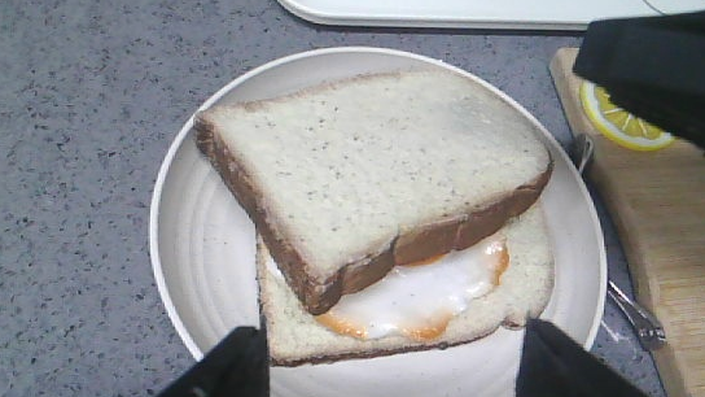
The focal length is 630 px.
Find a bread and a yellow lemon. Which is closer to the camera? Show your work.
Bread: at (362, 175), depth ~ 26.1 cm
Yellow lemon: at (636, 134), depth ~ 34.6 cm
Compare the depths: 26.1 < 34.6
Closer: bread
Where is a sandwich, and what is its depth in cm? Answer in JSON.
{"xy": [388, 188], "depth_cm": 25.9}
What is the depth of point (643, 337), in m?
0.30
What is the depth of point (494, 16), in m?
0.38
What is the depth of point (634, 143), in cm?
34.3
